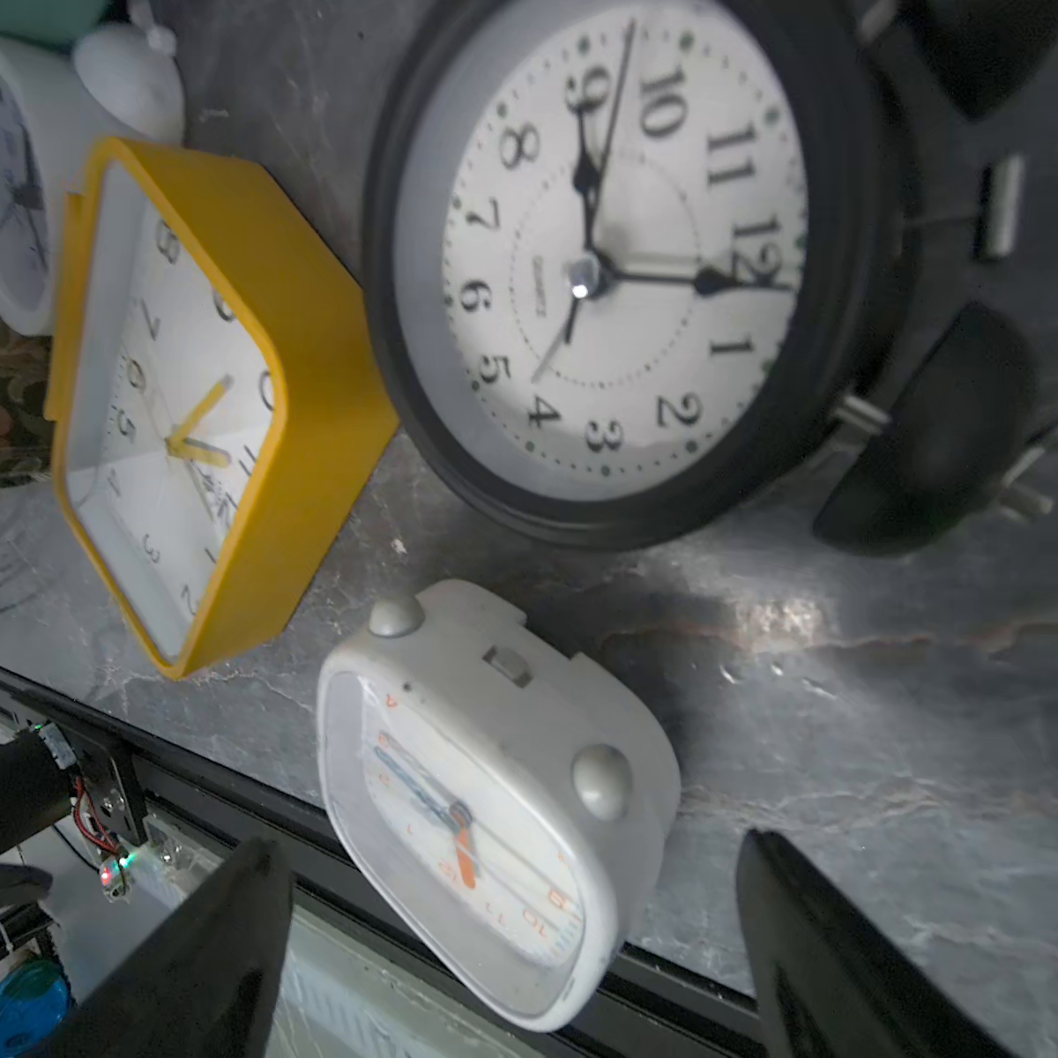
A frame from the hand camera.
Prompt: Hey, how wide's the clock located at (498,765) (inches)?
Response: 3.3 inches

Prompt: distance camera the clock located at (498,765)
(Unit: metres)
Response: 0.118 metres

